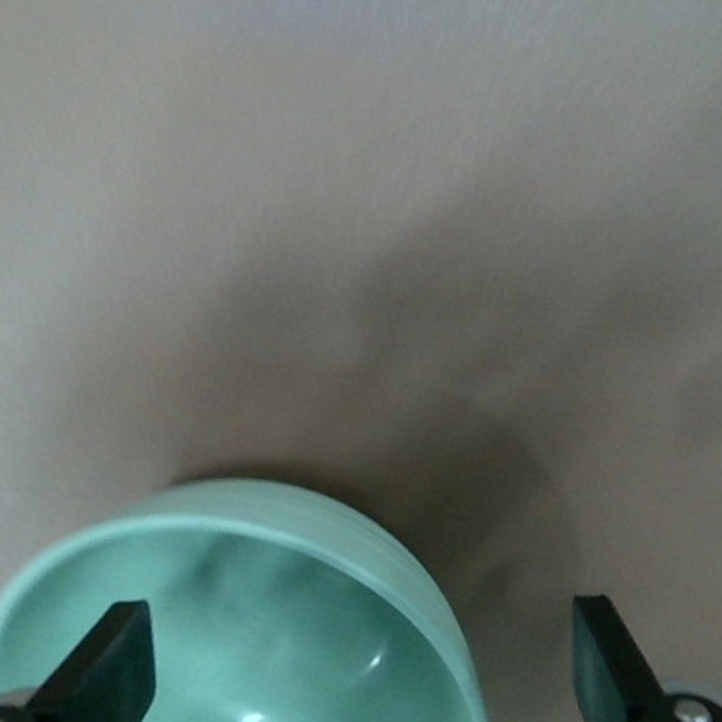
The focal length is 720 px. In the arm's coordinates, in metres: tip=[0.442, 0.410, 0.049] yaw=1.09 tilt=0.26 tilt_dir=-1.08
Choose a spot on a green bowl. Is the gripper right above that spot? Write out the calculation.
Green bowl: at (311, 652)
Spot straight below the gripper: (379, 560)
Error right in the image ≈ -0.027 m
Error up in the image ≈ -0.054 m
Image right, in the arm's axes = (cos(yaw), sin(yaw)) = (cos(1.09), sin(1.09)) = (0.462, 0.887)
Image up, in the arm's axes = (-sin(yaw), cos(yaw)) = (-0.887, 0.462)
Move = error right × image right + error up × image up = -0.027 × (0.462, 0.887) + (-0.054) × (-0.887, 0.462) = (0.035, -0.049) m
Goal = tip + move = (0.442, 0.410) + (0.035, -0.049) = (0.477, 0.361) m
Distance to move = √(0.035² + (-0.049)²) = 0.060 m
Lined up (within 0.02 m)? 0.060 ≥ 0.02, so no
